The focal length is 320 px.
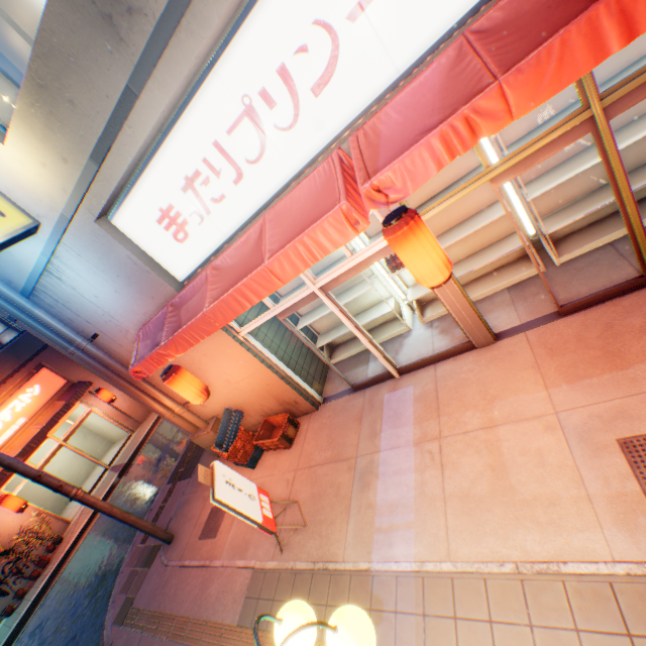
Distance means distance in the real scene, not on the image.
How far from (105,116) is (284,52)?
7.78 ft

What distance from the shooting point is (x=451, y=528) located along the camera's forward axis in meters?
3.78

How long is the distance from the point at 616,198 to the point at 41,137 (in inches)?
284

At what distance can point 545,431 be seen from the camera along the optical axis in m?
3.81

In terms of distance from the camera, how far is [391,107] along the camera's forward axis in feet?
10.4

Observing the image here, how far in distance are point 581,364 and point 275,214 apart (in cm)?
429

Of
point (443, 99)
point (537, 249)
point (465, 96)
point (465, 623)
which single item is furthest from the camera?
point (537, 249)

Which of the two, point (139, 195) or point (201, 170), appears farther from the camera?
point (139, 195)

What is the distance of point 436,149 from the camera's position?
2.68 meters

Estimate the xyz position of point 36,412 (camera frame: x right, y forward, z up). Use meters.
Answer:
(-12.49, 14.09, -3.90)

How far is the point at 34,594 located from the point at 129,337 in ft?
37.4

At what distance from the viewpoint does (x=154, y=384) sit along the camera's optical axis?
25.8 ft

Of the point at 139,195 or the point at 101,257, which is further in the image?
the point at 101,257

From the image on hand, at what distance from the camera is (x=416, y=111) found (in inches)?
119

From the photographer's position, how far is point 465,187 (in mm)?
3859

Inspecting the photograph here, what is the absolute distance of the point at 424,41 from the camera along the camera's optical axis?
315cm

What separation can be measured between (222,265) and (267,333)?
249 cm

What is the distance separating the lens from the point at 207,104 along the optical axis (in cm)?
389

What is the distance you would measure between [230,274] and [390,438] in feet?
11.8

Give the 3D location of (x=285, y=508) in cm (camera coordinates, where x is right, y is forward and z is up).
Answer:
(-66, 567, -325)

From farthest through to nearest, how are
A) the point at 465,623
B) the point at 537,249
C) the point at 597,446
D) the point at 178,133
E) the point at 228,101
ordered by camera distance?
the point at 537,249 → the point at 178,133 → the point at 228,101 → the point at 597,446 → the point at 465,623

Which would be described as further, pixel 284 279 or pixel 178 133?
pixel 178 133

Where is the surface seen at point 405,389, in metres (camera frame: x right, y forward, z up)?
(1.48, 5.82, -1.19)
